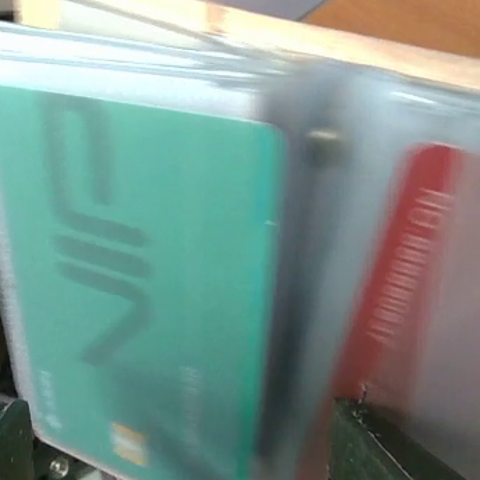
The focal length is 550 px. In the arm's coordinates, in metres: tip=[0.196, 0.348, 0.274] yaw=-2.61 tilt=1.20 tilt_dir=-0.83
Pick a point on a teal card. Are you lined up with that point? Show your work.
Teal card: at (131, 214)
Where the gripper would land, going straight down: (197, 445)
Error right in the image: about 0.007 m, ignoring height (the point only appears left of the landing spot because of the viewpoint)
Error up in the image: about 0.024 m
Image right, in the arm's axes = (cos(yaw), sin(yaw)) = (cos(-2.61), sin(-2.61)) = (-0.862, -0.507)
Image up, in the arm's axes = (-sin(yaw), cos(yaw)) = (0.507, -0.862)
Move = error right * image right + error up * image up = 0.007 * (-0.862, -0.507) + 0.024 * (0.507, -0.862) = (0.006, -0.024) m
New position = tip + move = (0.196, 0.348) + (0.006, -0.024) = (0.202, 0.324) m
Length of the move = sqrt(0.006^2 + (-0.024)^2) = 0.025 m
Lined up (within 0.02 m)? 0.025 >= 0.02, so no
